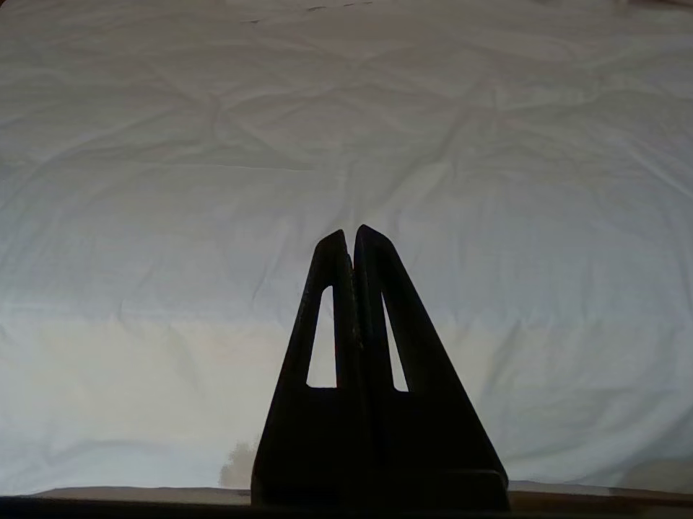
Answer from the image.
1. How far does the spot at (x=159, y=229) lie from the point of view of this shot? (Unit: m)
0.372 metres
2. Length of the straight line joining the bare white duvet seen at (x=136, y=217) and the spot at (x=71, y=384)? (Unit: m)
0.153 metres
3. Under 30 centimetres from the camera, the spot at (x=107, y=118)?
no
